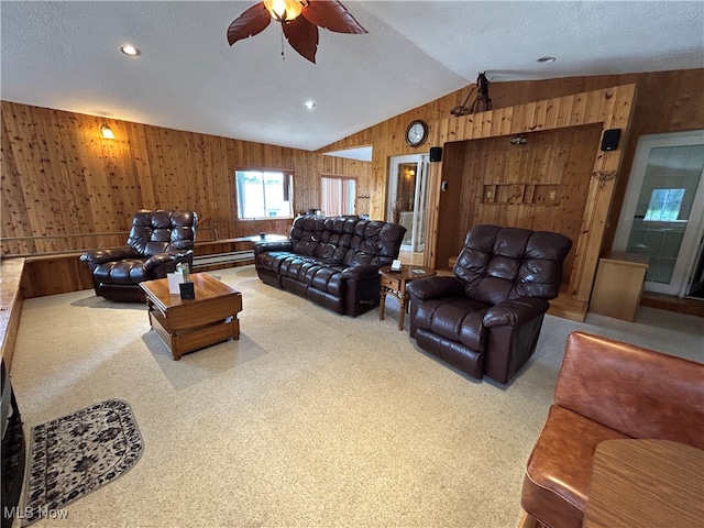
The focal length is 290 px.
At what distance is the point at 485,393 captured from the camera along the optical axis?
6.70 ft

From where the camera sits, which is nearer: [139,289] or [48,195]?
[139,289]

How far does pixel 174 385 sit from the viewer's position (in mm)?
2068

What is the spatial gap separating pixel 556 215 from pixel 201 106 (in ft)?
17.7

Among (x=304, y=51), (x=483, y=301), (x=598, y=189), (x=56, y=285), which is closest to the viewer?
(x=304, y=51)

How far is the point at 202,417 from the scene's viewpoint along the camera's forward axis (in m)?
1.78

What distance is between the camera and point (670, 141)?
3457mm

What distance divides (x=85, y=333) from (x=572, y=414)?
386 cm

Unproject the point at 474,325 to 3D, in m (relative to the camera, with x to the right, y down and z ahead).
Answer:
(0.87, 0.43, 2.07)

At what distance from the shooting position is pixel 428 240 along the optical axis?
474 cm

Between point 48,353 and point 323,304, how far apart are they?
2435mm

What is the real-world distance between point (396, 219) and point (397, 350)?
12.4 ft

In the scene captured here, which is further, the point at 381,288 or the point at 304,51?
the point at 381,288

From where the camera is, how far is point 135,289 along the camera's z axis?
347 cm

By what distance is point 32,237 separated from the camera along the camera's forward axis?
407cm

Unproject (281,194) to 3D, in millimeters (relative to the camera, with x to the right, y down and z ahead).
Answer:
(-1666, -1640, 6820)

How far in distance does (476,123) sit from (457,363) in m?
3.30

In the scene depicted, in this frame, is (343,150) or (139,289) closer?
(139,289)

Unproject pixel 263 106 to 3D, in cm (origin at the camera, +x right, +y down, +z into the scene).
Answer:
(-136, -242, 445)

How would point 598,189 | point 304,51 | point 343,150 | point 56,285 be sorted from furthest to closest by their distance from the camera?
1. point 343,150
2. point 56,285
3. point 598,189
4. point 304,51

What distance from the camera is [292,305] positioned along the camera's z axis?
359cm

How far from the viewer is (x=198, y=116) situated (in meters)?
4.59

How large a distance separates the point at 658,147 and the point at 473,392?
13.1ft
